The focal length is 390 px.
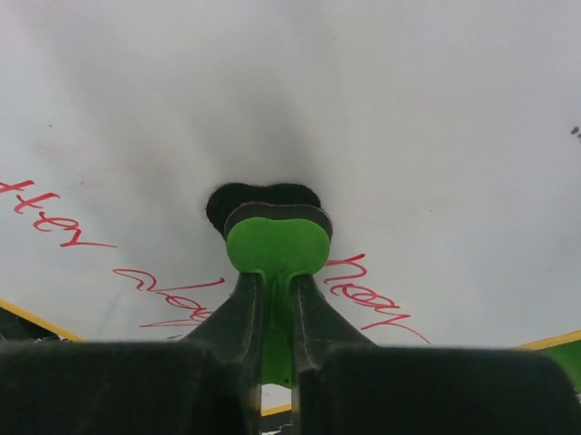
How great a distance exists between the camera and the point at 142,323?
202mm

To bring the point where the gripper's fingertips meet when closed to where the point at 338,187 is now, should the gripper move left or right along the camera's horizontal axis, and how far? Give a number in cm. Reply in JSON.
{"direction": "right", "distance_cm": 2.7}

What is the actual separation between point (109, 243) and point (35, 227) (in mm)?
29

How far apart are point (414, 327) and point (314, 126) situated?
0.390ft

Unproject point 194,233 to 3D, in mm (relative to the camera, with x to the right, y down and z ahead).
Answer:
(-38, 6, 154)

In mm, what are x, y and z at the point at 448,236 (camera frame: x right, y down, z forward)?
(59, 7, 149)

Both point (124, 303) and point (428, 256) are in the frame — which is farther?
point (124, 303)

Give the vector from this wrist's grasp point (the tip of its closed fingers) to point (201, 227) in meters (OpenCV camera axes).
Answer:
(-0.024, -0.015, 0.002)

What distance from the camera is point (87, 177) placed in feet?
0.440

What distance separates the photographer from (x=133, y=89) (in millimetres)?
114

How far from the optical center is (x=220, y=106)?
119 millimetres

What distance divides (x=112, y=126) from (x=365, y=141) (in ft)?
0.259

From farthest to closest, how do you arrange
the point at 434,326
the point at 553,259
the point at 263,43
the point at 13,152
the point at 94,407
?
1. the point at 434,326
2. the point at 553,259
3. the point at 13,152
4. the point at 263,43
5. the point at 94,407

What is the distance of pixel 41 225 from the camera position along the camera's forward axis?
15.3cm

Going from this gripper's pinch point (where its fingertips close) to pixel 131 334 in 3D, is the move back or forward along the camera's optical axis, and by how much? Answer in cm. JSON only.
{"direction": "forward", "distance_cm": 6.2}

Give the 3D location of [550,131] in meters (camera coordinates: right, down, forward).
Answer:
(0.076, -0.025, 0.116)

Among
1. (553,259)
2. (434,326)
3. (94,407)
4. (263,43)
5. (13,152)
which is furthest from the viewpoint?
(434,326)

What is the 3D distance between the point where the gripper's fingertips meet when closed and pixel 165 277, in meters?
0.053

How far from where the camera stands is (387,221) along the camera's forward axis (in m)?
0.147

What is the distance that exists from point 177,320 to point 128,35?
13.9 centimetres

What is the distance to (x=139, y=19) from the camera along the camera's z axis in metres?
0.103

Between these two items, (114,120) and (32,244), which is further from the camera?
(32,244)

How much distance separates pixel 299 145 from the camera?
0.417 feet

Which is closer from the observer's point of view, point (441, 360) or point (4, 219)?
point (441, 360)

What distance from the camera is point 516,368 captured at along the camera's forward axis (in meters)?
0.033

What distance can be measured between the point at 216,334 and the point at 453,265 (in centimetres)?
11.3

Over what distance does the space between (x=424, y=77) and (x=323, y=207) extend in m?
0.055
